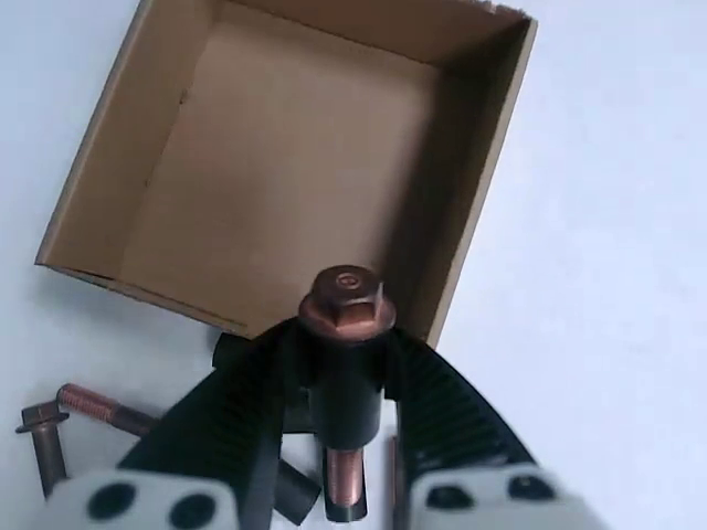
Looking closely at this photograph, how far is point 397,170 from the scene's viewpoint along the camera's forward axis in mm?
236

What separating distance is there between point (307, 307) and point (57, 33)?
0.236m

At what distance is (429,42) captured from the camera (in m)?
0.229

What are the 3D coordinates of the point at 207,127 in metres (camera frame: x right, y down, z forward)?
(-0.076, -0.067, 0.241)

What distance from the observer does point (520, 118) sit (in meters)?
0.243

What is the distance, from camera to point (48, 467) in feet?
0.695

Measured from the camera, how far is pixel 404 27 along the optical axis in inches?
8.86

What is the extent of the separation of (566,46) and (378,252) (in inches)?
5.48

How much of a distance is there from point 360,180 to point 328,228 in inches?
1.08

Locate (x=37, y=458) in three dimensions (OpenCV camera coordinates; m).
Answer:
(-0.140, 0.083, 0.213)

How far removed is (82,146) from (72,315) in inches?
3.37

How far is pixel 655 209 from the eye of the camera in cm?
23.6

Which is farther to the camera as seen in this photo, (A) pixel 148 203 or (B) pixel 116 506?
(A) pixel 148 203

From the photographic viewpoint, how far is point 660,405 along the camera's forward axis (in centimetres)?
22.4

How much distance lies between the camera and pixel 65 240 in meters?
0.190

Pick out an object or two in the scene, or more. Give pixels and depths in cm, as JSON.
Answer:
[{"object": "black cylindrical sleeve", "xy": [346, 402], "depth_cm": 12.4}, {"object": "copper hex-head bolt", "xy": [348, 301], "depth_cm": 11.0}, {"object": "open brown cardboard box", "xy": [287, 188], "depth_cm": 23.6}]

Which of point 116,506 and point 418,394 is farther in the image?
point 418,394

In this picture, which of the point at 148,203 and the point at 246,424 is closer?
the point at 246,424
